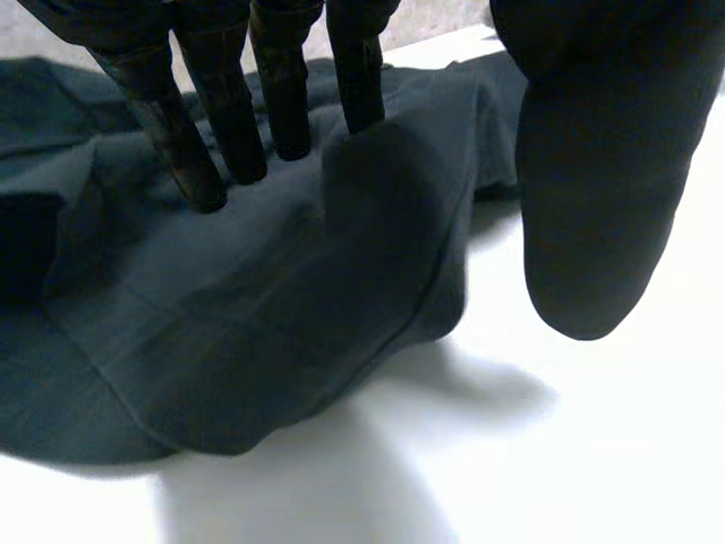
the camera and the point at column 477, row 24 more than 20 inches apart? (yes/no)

yes

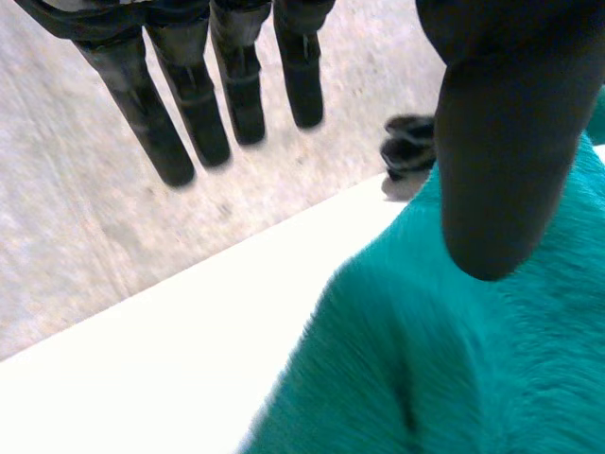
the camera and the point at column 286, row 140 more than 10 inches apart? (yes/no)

yes

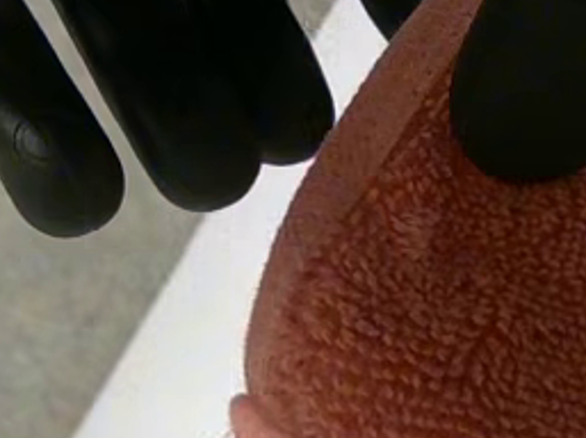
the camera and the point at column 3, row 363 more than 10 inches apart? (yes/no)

yes

